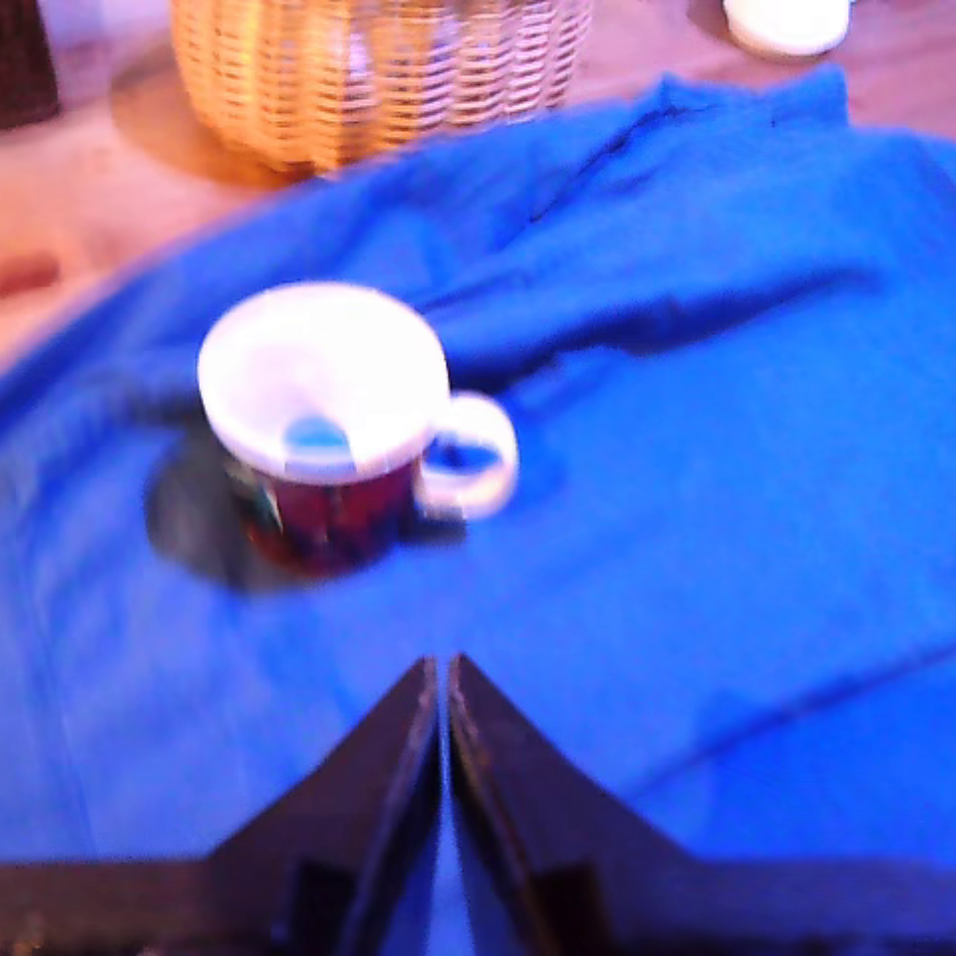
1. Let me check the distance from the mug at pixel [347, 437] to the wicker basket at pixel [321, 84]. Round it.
Approximately 23 cm.
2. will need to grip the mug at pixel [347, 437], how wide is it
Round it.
Approximately 8 cm.
